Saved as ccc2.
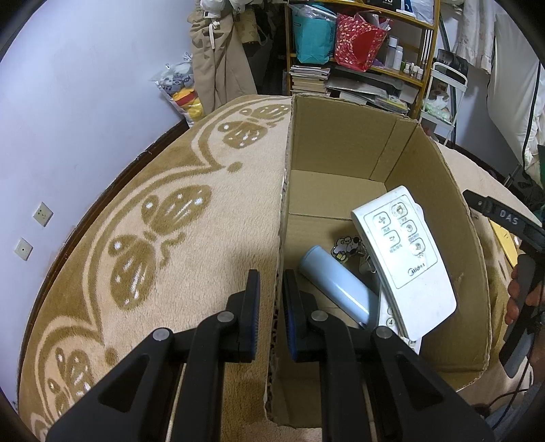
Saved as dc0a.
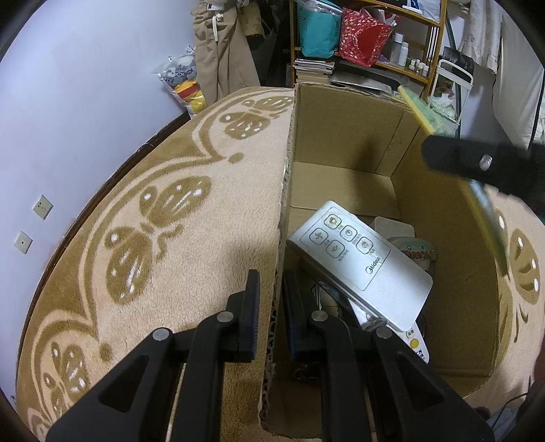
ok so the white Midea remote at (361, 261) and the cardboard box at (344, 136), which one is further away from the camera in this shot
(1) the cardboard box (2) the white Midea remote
1
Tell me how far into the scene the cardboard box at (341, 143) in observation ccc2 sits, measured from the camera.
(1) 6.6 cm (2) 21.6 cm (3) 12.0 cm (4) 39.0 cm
2
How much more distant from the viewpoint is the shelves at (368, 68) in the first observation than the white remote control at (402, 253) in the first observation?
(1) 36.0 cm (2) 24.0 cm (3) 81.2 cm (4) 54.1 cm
4
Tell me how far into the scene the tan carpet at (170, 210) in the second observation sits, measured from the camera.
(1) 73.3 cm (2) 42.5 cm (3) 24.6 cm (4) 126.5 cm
3
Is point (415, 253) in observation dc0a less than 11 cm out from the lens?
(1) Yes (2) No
2
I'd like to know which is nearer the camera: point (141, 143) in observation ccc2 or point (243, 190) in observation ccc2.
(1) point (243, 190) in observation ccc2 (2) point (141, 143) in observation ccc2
1
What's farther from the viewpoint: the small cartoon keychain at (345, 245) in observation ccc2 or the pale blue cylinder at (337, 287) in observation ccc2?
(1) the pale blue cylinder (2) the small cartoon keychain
2
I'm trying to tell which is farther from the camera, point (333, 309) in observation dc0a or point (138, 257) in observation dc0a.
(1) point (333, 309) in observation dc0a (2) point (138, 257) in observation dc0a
2
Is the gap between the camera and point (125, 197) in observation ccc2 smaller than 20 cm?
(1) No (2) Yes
1
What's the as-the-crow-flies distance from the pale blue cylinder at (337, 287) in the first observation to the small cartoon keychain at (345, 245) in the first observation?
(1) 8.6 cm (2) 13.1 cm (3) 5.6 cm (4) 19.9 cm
3
